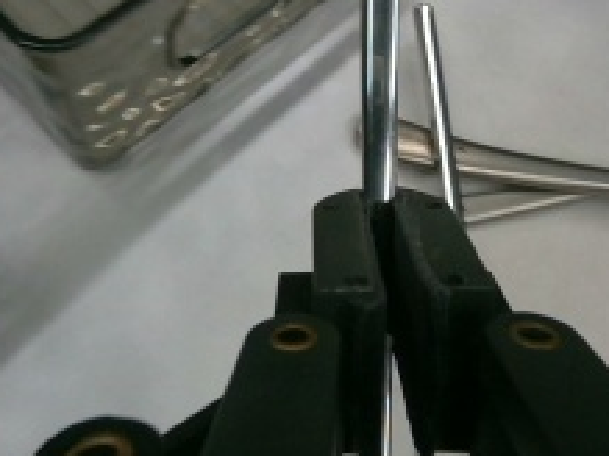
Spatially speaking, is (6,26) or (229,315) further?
(229,315)

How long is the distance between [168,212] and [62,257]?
35 mm

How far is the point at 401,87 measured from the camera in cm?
23.0

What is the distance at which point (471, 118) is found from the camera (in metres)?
0.230

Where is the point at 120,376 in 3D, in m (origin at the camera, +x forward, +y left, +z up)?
(0.185, 0.055, -0.044)

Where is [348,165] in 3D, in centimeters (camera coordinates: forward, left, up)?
(21.6, -1.6, 2.3)

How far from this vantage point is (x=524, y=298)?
214 mm

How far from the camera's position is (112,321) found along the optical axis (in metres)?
0.189

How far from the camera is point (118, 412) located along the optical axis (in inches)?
7.19

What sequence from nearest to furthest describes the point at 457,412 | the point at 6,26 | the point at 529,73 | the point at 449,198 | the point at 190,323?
the point at 457,412 < the point at 6,26 < the point at 190,323 < the point at 449,198 < the point at 529,73

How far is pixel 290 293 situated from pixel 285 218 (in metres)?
0.119

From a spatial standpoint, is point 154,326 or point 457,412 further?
point 154,326

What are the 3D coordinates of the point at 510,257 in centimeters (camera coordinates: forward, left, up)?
(21.7, -7.5, -1.0)

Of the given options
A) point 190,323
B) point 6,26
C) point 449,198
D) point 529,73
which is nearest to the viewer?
point 6,26

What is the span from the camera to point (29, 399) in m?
0.179

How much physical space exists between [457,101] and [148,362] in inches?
5.78

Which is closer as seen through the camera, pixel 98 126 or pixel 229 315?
pixel 98 126

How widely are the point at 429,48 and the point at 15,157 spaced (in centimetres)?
15.4

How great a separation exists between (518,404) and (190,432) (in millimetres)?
35

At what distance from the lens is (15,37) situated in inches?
5.01

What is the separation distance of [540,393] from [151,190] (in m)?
0.162

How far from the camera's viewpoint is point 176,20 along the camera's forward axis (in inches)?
6.04

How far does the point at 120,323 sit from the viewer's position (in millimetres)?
189
